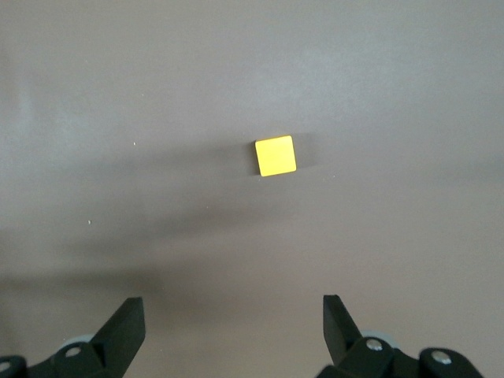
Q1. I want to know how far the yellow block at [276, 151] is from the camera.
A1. 42.0 centimeters.

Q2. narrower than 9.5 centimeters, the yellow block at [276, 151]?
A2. Yes.

